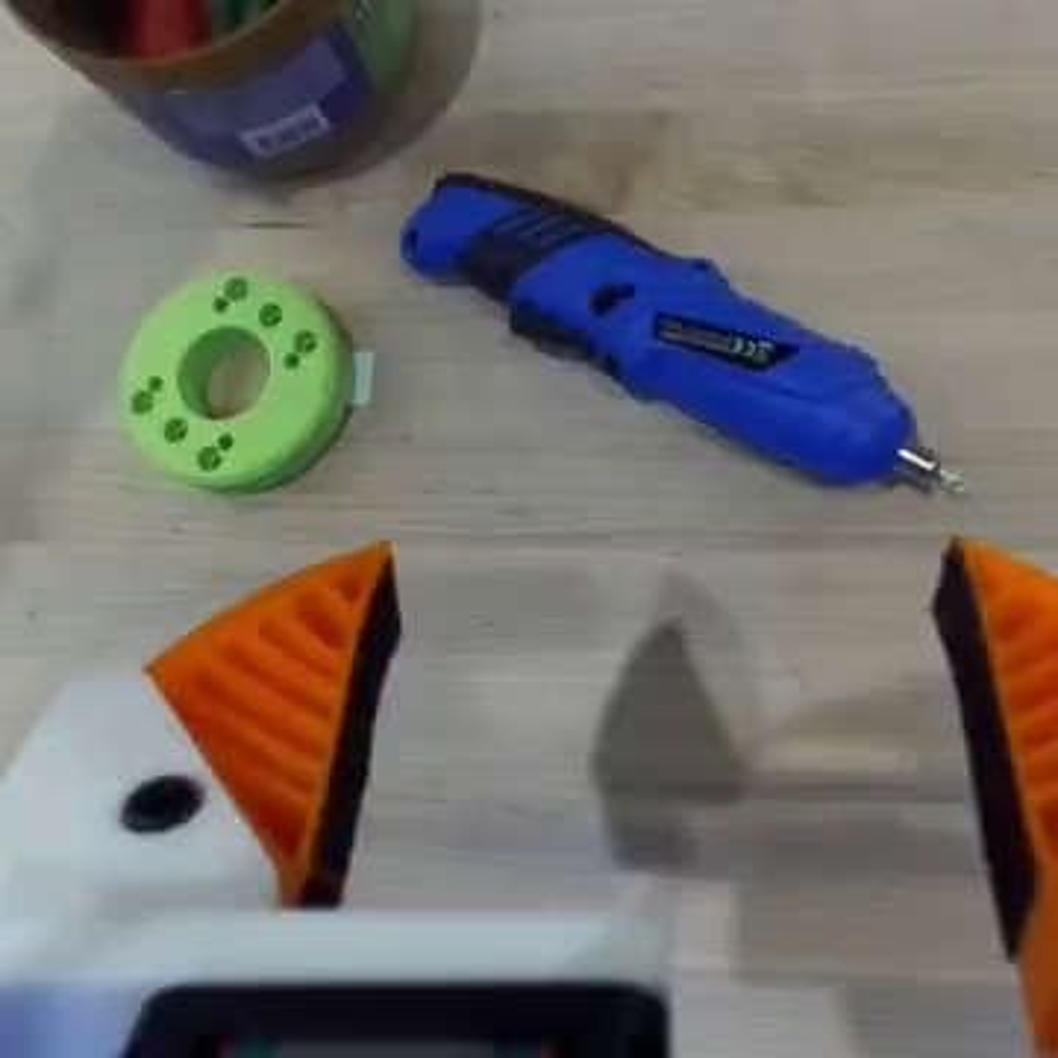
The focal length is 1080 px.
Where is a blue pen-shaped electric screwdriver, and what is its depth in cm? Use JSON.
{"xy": [630, 307], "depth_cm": 36.0}
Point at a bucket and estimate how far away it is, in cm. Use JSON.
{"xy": [265, 101], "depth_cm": 38.8}
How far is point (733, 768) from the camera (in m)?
0.385
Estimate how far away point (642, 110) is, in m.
0.441
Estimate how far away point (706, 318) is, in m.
0.350
